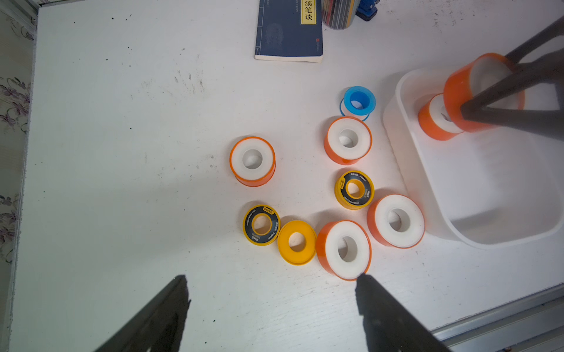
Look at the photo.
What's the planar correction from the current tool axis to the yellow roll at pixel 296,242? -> Right: 0.026 m, down: 0.128 m
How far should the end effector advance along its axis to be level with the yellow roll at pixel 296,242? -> 0.155 m
